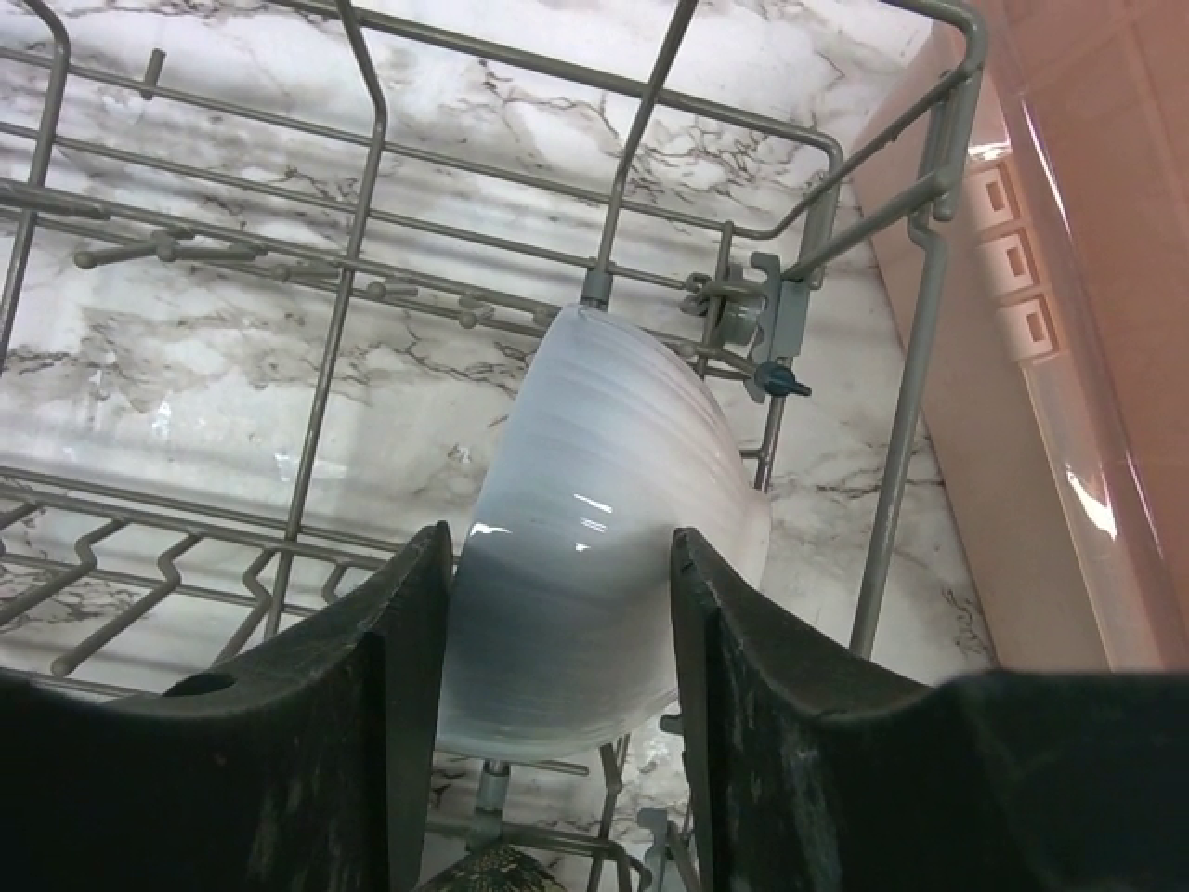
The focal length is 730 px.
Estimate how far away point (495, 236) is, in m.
0.305
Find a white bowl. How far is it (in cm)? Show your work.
Location: (617, 456)
Edges: (546, 757), (679, 358)
Apparent size = √((679 − 546)² + (757 − 358)²) = 421 px
Actual size ≈ 9.1 cm
Depth = focal length × actual size ÷ apparent size = 730 × 9.1 ÷ 421 = 15.8 cm
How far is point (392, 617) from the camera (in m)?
0.098
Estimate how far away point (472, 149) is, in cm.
30.5
